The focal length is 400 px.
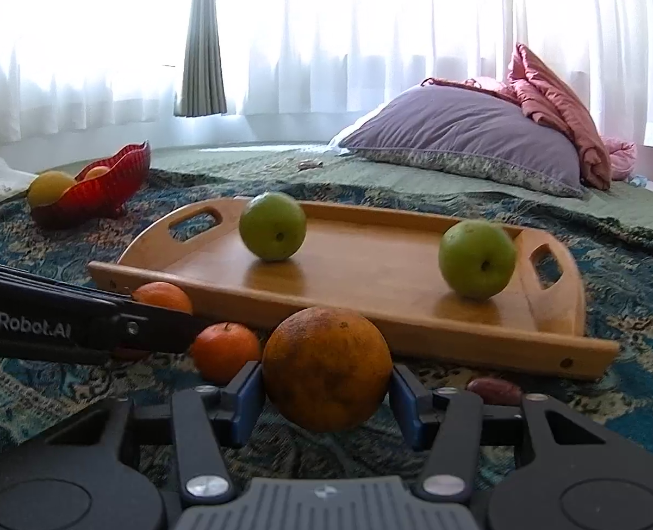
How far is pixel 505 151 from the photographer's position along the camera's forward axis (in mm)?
864

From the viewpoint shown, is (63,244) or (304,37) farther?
(304,37)

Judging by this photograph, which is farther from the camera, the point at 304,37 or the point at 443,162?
the point at 304,37

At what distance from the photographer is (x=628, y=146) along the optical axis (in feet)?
3.59

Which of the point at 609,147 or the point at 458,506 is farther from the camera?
the point at 609,147

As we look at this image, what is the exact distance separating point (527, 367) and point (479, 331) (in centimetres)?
3.7

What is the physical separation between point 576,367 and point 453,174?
83.9 cm

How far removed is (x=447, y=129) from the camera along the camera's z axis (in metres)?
0.96

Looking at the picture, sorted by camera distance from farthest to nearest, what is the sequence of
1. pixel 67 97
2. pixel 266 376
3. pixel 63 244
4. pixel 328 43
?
pixel 328 43
pixel 67 97
pixel 63 244
pixel 266 376

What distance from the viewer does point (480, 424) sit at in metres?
0.08

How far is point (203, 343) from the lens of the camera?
19.6 centimetres

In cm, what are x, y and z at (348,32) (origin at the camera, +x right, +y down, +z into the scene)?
(9.4, -101.4, 156.2)

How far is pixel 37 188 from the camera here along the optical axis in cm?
46.8

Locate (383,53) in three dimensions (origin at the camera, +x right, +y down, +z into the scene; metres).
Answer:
(0.243, -0.906, 1.561)

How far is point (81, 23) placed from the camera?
1.09m

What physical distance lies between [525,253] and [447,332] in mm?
190

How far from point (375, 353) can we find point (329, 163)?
38.56 inches

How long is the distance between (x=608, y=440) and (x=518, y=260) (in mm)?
319

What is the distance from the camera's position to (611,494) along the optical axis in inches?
1.76

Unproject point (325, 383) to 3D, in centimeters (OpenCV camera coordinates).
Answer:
(0.0, 3.5, 11.6)

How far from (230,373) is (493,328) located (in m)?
0.14

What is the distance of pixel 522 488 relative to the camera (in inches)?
2.04

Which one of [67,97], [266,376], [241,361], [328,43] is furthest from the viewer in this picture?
[328,43]
